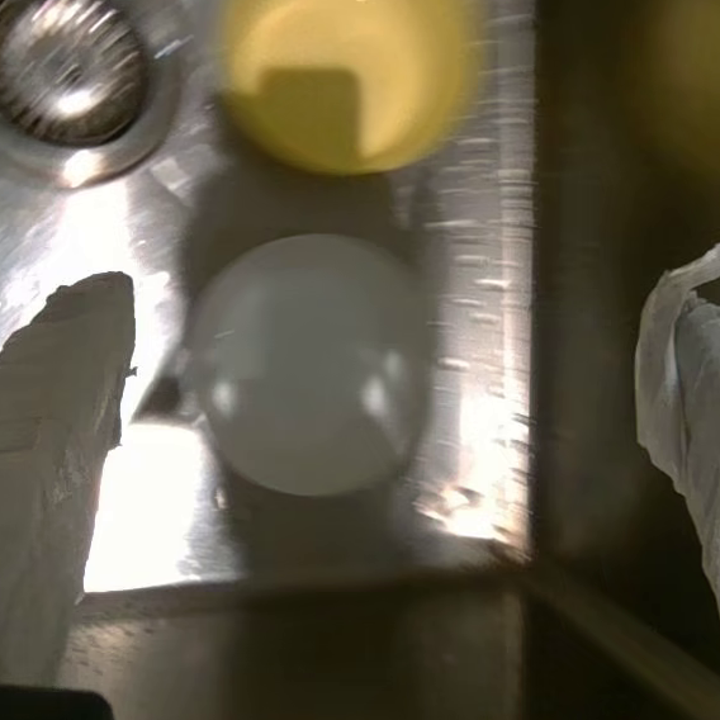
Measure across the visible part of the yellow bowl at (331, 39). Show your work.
Physical span ≈ 12.6 cm
Edge pixels: (221, 39), (477, 39)
Apparent span = 477 - 221 = 256 px
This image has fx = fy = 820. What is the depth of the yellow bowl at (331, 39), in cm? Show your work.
Depth = focal length * physical span / apparent span = 820 * 12.6 / 256 = 40.4 cm
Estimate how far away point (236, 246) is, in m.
0.407
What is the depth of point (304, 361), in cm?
40.7
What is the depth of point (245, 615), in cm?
40.0
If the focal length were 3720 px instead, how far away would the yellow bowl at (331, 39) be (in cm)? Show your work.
Depth = focal length * physical span / apparent span = 3720 * 12.6 / 256 = 183.1 cm
